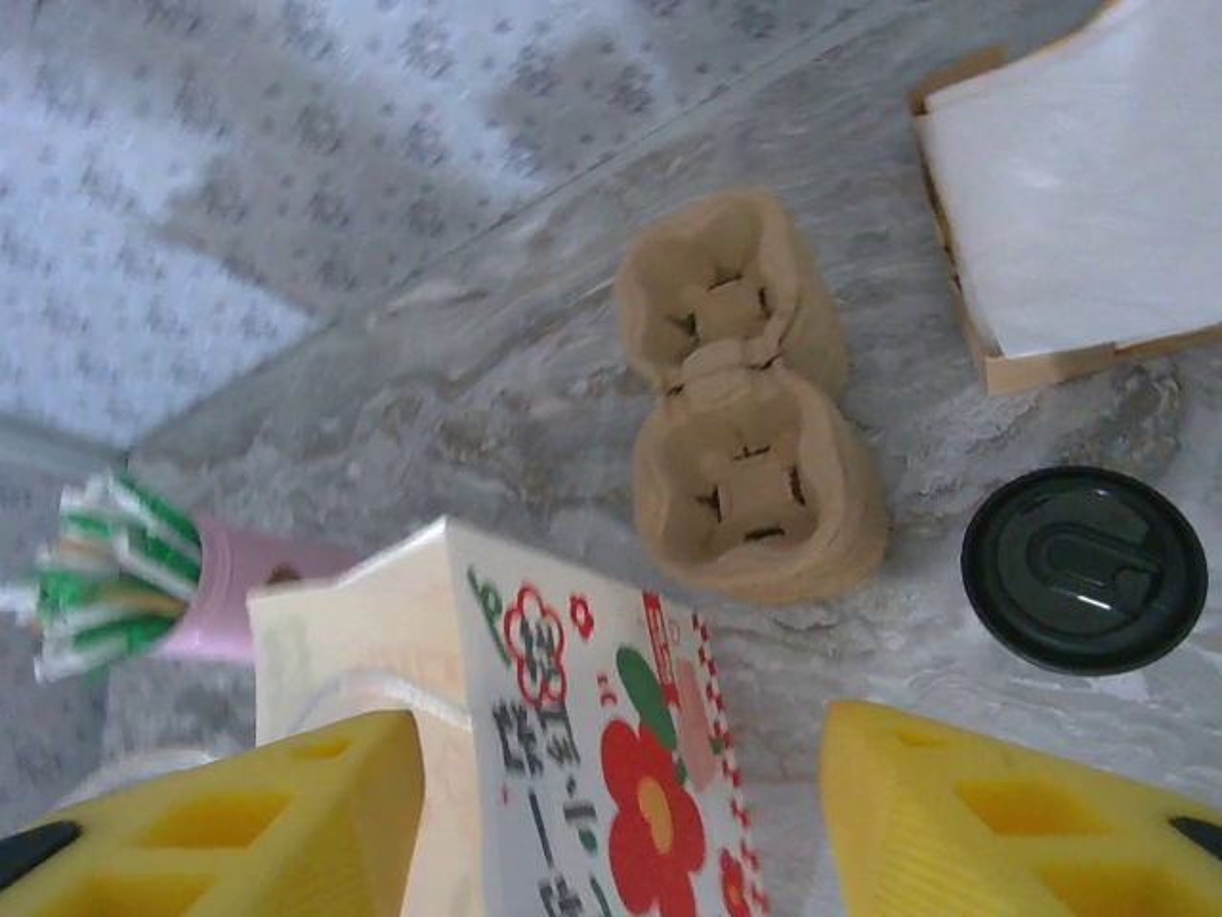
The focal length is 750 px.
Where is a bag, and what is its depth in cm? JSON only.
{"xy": [592, 726], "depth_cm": 32.0}
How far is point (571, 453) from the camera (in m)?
0.592
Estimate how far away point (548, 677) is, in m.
0.304
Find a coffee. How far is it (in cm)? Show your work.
Location: (1085, 570)
Edges: (1084, 467), (1084, 675)
Size in pixels = 675 - 467 = 208 px
Physical size ≈ 8.7 cm
Depth = focal length × physical size / size in pixels = 750 × 8.7 / 208 = 31.4 cm
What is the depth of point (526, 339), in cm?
65.3
